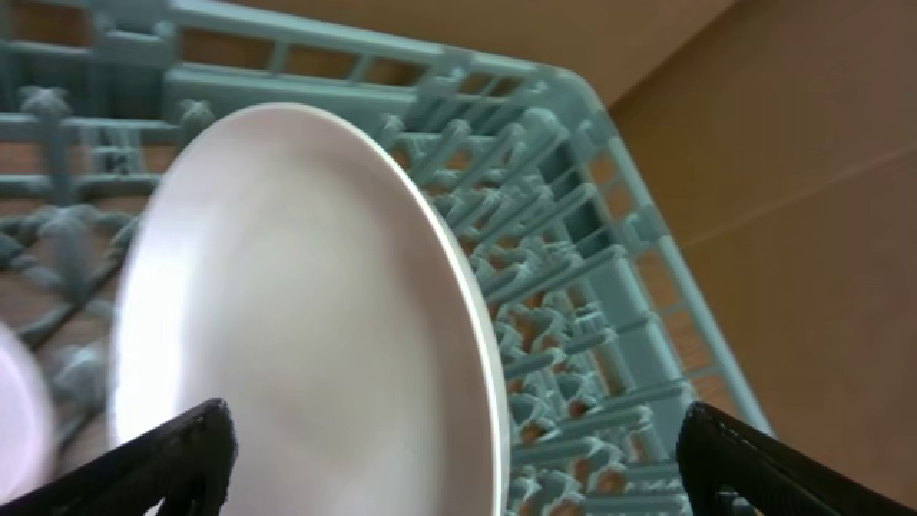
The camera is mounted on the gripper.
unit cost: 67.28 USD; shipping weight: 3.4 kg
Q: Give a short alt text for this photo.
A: Pale dishware in a grey-green rack
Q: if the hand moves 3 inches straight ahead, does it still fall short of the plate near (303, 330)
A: nope
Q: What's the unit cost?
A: 67.28 USD
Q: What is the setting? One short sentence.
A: It looks like a dish rack standing on a brown surface.
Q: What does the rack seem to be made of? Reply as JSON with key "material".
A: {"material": "plastic"}
